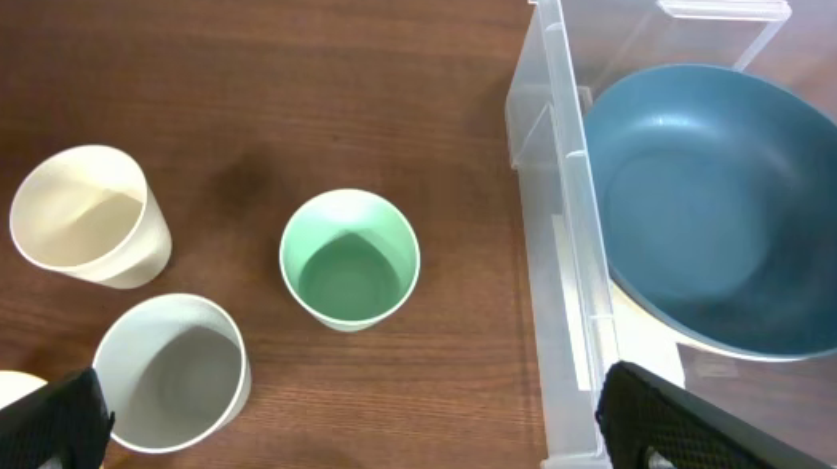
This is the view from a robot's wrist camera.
- If this picture were rotated 180 degrees, would the green cup at pixel (349, 259) end up to the left or right of the grey cup at pixel (171, 372)?
- Left.
- With the picture turned half a revolution, where would the cream cup at pixel (87, 212) lie relative to the gripper, right or left?
- Right.
- Would nudging the grey cup at pixel (171, 372) a little to the left in the camera's view make the gap between the grey cup at pixel (171, 372) and the gripper smaller or larger?
- Larger.
- Where would you grab the cream cup at pixel (87, 212), its left or right side, to pull it in toward the middle of the image?
- Right.
